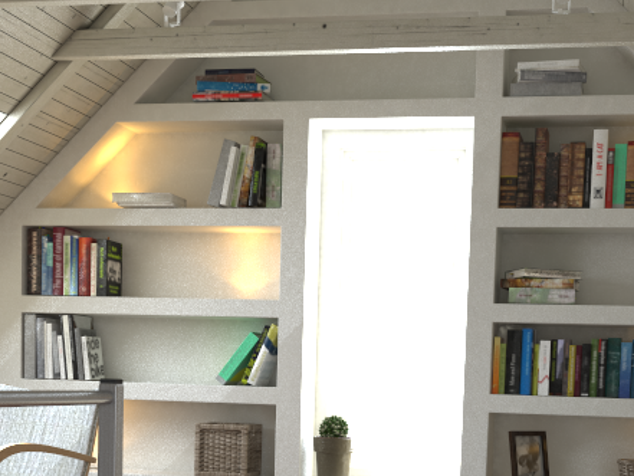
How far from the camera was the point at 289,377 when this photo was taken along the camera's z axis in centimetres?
468

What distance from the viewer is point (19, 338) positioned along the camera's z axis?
497 cm

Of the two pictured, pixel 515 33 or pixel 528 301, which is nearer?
pixel 515 33

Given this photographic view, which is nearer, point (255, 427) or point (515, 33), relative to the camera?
point (515, 33)

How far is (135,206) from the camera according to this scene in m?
4.90

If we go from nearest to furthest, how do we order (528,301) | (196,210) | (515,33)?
(515,33) < (528,301) < (196,210)

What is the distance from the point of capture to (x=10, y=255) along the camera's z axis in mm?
5010

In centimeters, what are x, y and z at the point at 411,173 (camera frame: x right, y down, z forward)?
(37, -24, 503)

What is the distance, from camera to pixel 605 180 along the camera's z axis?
4.53 m

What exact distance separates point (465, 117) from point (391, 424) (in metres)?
1.20

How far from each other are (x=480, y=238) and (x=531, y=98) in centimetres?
50

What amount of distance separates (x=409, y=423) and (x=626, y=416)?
2.99ft

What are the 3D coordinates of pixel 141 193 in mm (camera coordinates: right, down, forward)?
(-651, -156, 4856)

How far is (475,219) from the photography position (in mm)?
4582

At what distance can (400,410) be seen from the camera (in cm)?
493

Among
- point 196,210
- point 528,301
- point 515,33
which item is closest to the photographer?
point 515,33

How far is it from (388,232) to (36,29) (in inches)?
60.0

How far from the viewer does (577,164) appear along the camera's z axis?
4551 millimetres

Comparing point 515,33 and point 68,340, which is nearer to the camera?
point 515,33

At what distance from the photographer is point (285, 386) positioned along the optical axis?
15.4 feet

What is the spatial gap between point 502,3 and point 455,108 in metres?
0.38

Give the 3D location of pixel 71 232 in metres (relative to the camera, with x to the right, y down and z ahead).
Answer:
(-0.96, -0.02, 5.06)

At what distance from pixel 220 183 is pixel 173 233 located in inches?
14.0
